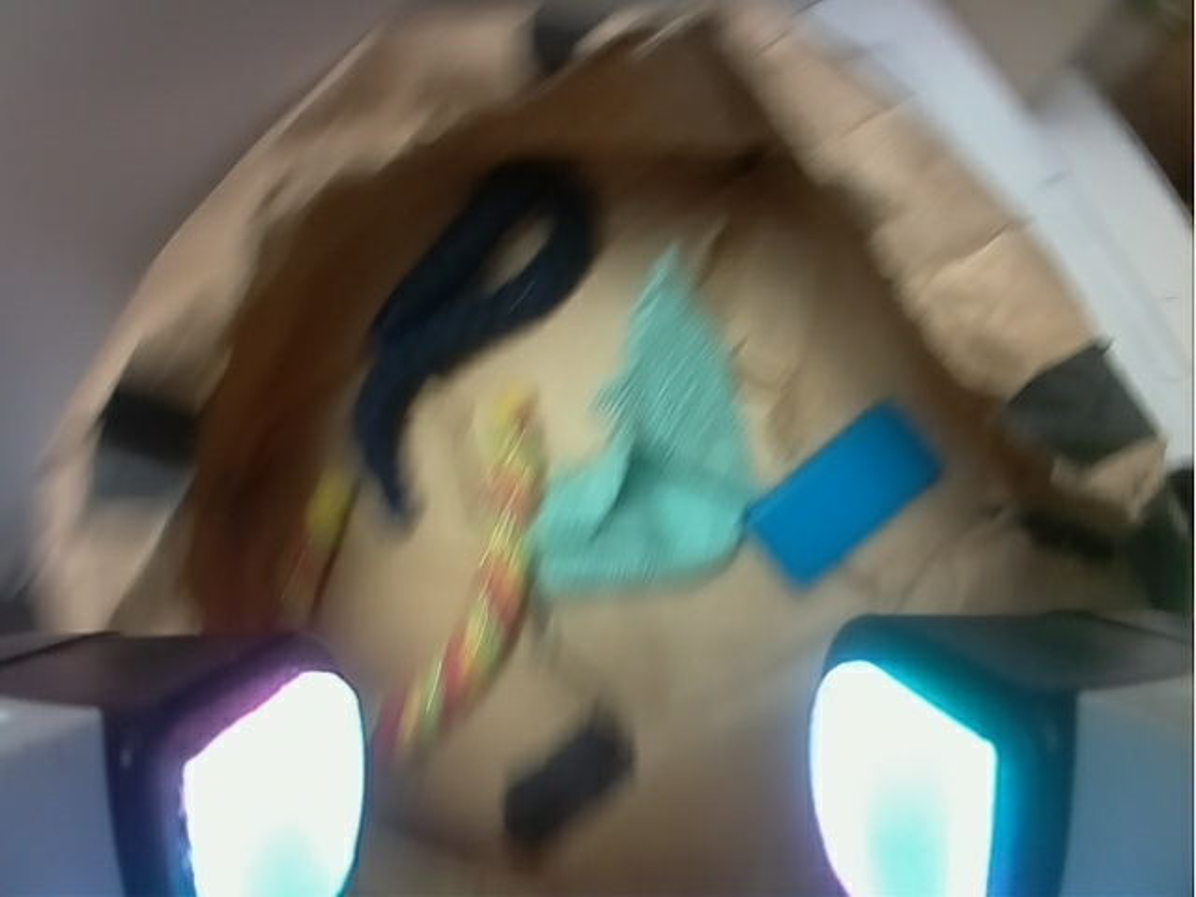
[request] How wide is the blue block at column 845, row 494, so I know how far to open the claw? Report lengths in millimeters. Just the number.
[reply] 31
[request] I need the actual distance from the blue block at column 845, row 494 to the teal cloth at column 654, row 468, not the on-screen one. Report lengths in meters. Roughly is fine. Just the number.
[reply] 0.06
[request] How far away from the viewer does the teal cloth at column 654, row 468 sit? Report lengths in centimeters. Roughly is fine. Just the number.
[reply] 20
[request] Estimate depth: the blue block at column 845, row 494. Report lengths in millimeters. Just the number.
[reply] 196
